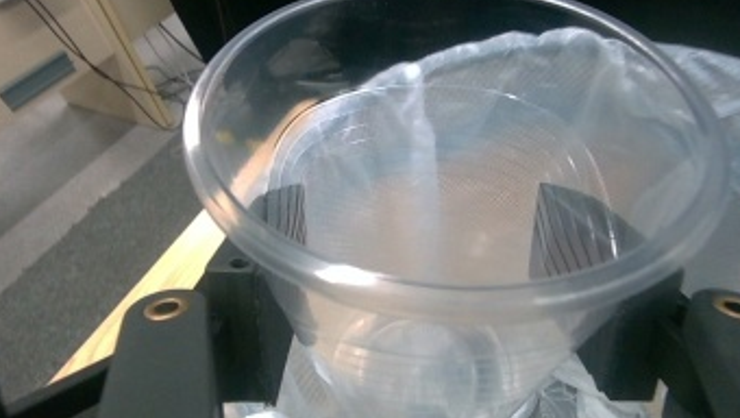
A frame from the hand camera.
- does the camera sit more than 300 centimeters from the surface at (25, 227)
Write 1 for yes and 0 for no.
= 0
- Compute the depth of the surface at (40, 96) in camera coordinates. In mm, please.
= 1323
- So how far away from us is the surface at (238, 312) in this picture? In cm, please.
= 7.9
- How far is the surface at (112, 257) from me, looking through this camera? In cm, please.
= 135.0
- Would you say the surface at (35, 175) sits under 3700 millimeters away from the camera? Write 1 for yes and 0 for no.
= 1
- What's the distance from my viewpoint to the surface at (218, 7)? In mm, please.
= 1369
